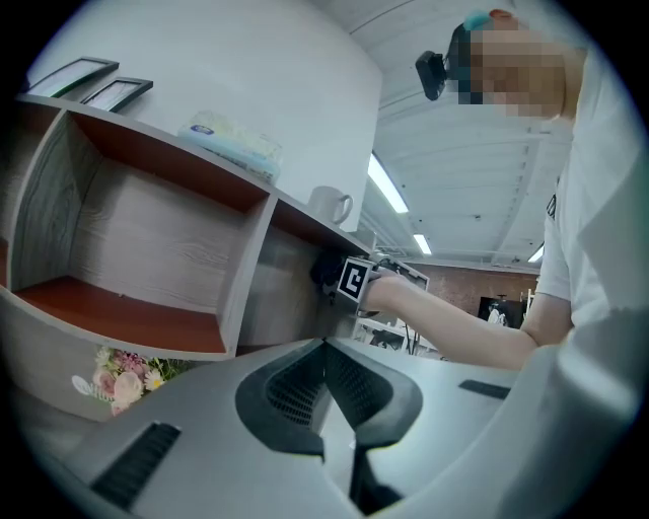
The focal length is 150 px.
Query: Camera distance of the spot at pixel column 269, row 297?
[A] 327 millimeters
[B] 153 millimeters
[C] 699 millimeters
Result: [A]
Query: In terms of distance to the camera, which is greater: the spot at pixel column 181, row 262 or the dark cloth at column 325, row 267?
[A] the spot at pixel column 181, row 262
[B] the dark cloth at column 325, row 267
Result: [B]
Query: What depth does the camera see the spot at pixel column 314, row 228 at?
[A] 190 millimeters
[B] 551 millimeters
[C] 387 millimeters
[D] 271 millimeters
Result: [D]
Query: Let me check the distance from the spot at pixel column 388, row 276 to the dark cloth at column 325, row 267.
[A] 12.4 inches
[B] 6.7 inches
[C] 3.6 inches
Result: [B]
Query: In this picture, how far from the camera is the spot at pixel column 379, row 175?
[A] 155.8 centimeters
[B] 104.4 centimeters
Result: [A]
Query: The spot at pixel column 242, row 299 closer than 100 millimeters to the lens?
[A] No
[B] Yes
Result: [A]
